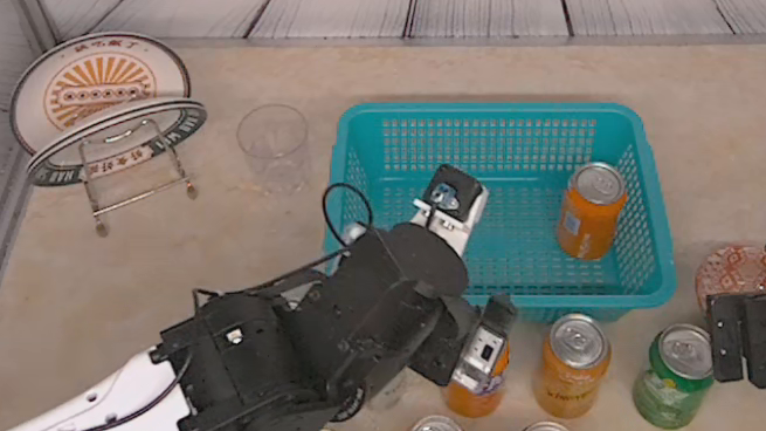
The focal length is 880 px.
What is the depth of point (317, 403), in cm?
48.9
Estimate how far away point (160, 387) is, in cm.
46.5
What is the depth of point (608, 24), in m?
1.255
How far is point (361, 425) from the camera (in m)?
0.888
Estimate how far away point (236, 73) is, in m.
1.208
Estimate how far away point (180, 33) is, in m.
1.268
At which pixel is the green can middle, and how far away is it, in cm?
(671, 388), 81.6 cm
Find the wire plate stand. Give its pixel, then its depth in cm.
(124, 161), 105.2 cm
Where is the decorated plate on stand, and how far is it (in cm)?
(76, 86), 98.5 cm
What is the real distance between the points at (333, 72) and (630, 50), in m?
0.416
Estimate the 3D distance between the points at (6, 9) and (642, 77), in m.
0.858
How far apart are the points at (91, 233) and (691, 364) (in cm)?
67.6
